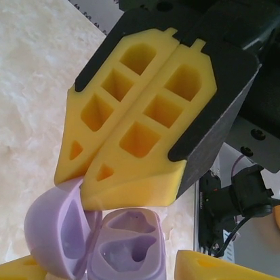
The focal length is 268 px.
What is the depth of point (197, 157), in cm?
8.7
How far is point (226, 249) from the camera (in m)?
0.56
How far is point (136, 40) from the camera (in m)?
0.09
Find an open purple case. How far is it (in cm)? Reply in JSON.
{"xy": [125, 260], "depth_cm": 7.4}
